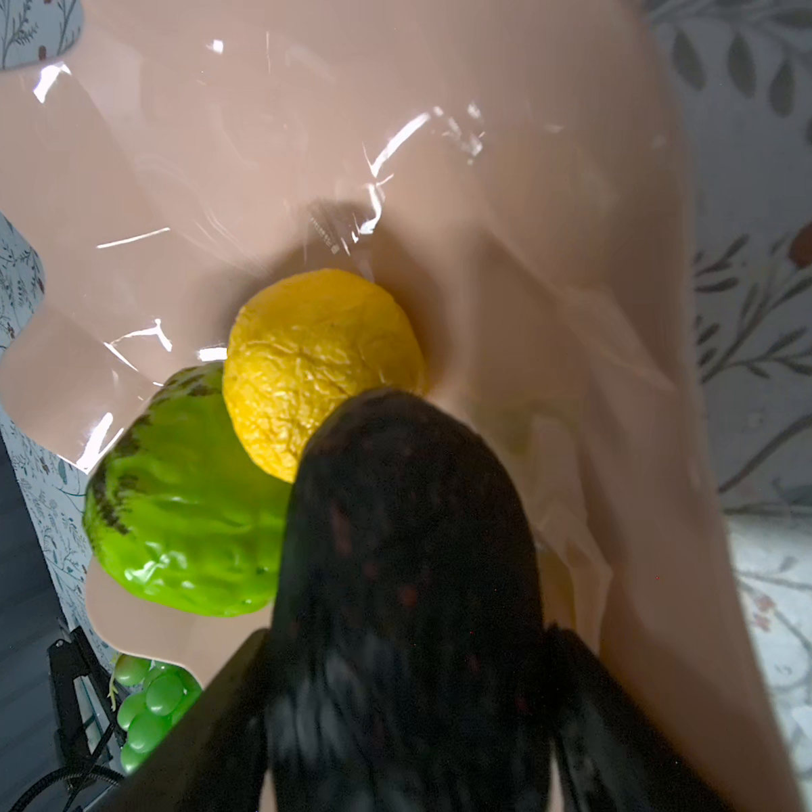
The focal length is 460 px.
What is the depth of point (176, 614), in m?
0.195
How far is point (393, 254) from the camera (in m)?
0.123
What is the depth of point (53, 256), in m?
0.159
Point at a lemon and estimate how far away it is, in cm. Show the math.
Location: (323, 336)
Edges: (231, 416), (398, 304)
Apparent size = √((398 − 231)² + (416 − 304)²) = 201 px
Actual size ≈ 4.9 cm
Distance from the camera = focal length × actual size / apparent size = 460 × 4.9 / 201 = 11.2 cm
